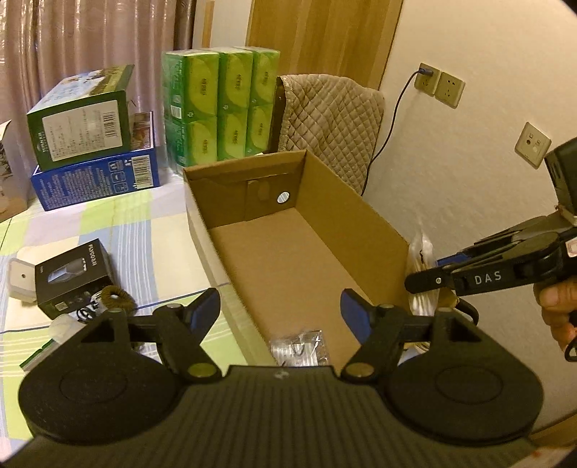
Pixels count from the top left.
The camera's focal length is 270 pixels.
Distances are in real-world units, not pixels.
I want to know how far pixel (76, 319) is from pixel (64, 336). 3.6 cm.
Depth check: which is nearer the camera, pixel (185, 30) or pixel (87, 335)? Pixel (87, 335).
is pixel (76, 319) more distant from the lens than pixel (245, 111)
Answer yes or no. No.
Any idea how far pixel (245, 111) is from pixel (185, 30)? 94.5 cm.
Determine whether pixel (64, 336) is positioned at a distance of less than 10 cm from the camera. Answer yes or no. No.
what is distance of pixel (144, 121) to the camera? 53.5 cm.
